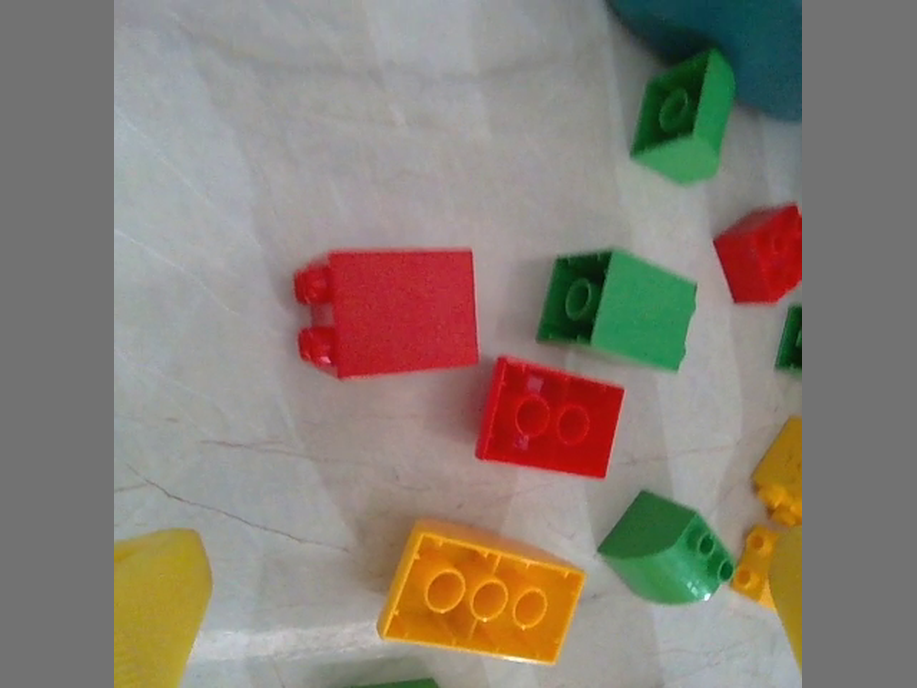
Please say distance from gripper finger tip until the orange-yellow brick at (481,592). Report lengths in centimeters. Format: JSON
{"answer_cm": 9.3}
